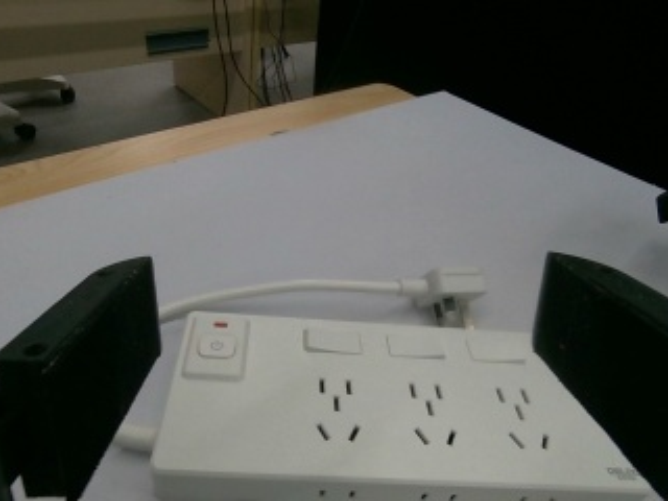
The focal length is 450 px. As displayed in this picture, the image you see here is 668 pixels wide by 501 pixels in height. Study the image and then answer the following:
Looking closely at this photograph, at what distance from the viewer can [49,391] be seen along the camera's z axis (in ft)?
0.193

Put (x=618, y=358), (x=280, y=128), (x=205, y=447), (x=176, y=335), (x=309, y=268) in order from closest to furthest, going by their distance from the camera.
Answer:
(x=618, y=358), (x=205, y=447), (x=176, y=335), (x=309, y=268), (x=280, y=128)

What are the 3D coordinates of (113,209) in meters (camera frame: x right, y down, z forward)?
(-0.166, -0.031, 0.329)

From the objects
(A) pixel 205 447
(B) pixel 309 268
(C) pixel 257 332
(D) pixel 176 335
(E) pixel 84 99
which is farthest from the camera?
(E) pixel 84 99

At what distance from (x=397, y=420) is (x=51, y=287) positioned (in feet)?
0.712

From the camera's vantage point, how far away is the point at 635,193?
1.552 ft

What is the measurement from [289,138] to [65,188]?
8.38 inches

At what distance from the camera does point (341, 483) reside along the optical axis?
0.184 m

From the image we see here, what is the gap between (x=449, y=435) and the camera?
0.206m

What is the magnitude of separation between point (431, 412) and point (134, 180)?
0.948 feet

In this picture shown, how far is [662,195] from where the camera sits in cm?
36.0

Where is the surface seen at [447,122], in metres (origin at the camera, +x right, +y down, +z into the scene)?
(0.134, -0.153, 0.552)

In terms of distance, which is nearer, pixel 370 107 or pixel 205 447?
pixel 205 447

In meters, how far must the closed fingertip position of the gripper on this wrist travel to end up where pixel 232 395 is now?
0.115

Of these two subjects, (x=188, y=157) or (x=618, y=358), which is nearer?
(x=618, y=358)

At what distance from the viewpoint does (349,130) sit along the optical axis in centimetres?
49.3

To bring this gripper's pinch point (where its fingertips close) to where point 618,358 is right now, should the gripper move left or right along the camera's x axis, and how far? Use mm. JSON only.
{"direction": "right", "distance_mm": 48}

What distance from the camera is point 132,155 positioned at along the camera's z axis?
429 mm

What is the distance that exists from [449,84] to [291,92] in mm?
859

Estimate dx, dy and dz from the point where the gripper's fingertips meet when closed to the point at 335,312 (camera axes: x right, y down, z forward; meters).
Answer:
(-0.001, 0.031, 0.173)

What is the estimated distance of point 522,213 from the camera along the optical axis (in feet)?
1.347

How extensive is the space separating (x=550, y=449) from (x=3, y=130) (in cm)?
196.1

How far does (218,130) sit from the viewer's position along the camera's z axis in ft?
1.617

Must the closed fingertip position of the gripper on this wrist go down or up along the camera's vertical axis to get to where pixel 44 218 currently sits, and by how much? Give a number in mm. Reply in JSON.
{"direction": "up", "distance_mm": 31}

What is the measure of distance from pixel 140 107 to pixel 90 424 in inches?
80.60

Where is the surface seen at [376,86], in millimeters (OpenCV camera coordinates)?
(61, -241, 673)

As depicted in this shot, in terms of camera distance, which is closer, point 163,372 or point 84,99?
point 163,372
